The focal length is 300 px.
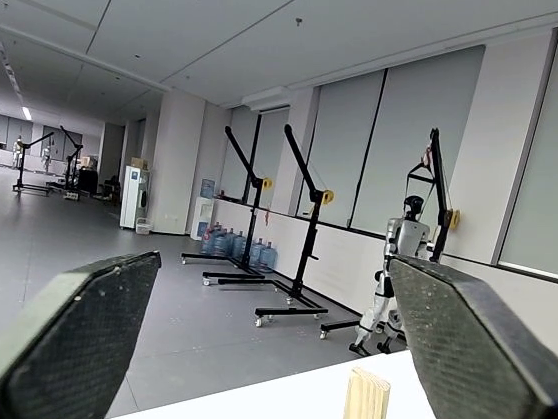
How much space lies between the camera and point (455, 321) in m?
0.064

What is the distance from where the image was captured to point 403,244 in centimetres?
191.8

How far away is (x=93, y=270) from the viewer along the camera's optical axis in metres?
0.069

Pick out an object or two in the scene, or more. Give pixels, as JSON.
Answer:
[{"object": "standing leg", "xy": [364, 410]}]

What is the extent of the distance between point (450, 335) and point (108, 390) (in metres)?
0.080

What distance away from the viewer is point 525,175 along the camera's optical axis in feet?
6.940

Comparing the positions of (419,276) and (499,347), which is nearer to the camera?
(499,347)

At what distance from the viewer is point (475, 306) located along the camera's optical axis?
0.197 feet

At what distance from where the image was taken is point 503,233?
2140mm

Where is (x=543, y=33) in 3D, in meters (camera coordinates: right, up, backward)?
(1.826, 1.211, -2.163)

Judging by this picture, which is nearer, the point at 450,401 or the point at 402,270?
the point at 450,401

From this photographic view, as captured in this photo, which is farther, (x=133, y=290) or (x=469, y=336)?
(x=133, y=290)

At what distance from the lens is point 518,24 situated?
2180mm

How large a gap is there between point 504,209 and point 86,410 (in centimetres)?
265.4

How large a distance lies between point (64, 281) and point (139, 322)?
2.8 centimetres

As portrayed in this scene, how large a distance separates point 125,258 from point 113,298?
14mm

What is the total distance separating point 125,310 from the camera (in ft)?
0.257

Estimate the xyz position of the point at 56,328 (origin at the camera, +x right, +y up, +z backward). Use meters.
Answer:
(-0.041, -0.022, -0.054)
